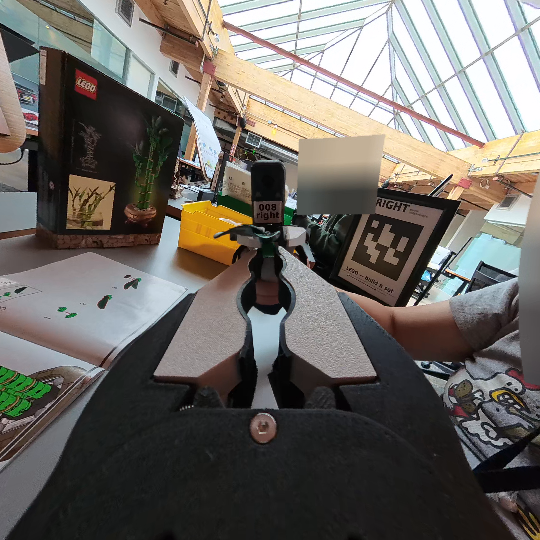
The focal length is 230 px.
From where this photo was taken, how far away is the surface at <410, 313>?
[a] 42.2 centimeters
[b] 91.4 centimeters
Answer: a
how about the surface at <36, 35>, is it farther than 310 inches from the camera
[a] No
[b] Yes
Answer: a
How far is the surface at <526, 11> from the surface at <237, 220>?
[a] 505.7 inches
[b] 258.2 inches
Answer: b
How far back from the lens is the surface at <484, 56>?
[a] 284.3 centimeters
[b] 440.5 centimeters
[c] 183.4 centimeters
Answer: b
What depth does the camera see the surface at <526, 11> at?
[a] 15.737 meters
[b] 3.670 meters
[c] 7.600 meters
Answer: b
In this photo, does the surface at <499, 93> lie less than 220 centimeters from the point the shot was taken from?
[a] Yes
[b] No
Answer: b
